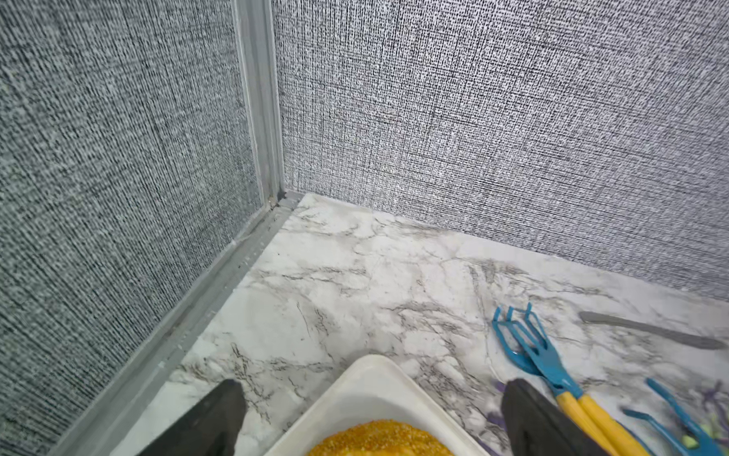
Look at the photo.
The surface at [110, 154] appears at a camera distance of 0.29 metres.
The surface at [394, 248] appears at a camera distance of 0.46 metres.
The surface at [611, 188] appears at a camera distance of 0.47 metres.
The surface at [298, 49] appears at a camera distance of 0.46 metres.
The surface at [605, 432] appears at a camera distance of 0.28 metres.
